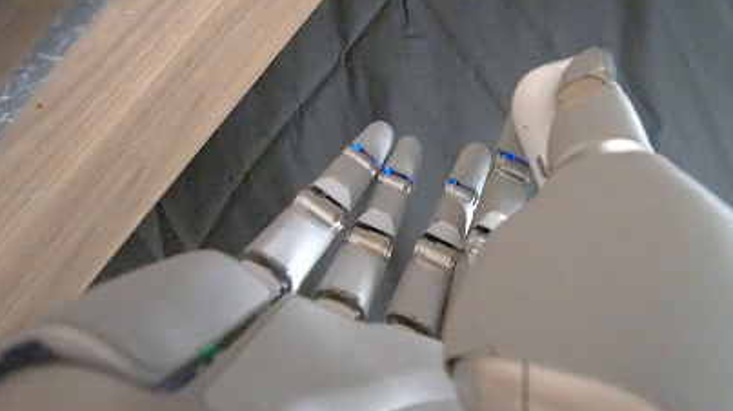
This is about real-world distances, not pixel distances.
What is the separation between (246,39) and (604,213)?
0.382 metres

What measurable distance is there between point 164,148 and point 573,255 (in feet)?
1.320

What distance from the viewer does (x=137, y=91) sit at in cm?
30.4

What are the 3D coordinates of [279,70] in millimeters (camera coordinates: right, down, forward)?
(-91, -137, 482)

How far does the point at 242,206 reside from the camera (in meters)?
0.490

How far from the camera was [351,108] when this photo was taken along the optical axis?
1.624ft

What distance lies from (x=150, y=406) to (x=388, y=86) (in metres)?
0.470

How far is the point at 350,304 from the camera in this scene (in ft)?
0.376

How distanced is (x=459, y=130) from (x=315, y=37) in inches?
7.69

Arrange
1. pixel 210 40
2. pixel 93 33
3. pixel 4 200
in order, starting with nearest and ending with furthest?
pixel 93 33, pixel 4 200, pixel 210 40

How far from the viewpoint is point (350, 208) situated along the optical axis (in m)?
0.134

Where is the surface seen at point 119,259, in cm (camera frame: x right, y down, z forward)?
(-25.9, 5.6, 48.5)

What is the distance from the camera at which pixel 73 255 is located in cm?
39.6

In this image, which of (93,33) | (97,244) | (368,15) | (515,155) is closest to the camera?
(515,155)

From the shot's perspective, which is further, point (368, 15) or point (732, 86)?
point (732, 86)

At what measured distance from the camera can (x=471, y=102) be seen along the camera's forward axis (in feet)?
1.683

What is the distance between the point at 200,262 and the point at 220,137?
0.425 metres

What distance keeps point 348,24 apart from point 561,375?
490 mm

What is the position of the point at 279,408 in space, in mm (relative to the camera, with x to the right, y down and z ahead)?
(-12, 28, 61)

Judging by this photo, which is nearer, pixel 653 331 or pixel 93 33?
pixel 653 331

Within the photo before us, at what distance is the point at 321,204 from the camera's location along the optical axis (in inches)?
4.96

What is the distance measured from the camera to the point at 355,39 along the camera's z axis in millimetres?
490
